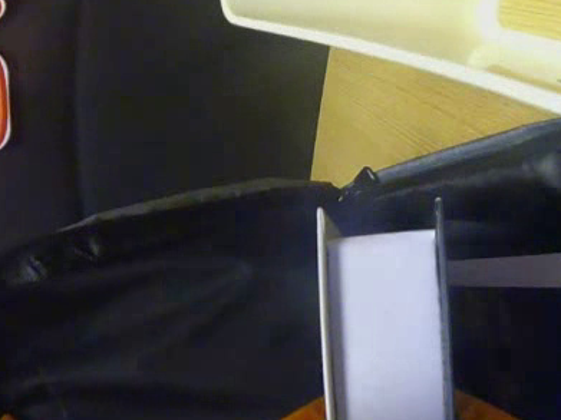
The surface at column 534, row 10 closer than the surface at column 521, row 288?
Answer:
No.
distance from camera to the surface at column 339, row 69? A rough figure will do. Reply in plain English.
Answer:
Looks like 54 cm.
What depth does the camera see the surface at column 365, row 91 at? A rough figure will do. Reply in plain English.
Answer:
Around 49 cm.
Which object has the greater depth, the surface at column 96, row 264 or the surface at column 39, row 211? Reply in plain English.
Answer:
The surface at column 39, row 211, I'd say.
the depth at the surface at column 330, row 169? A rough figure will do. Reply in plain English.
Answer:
Its depth is about 57 cm.
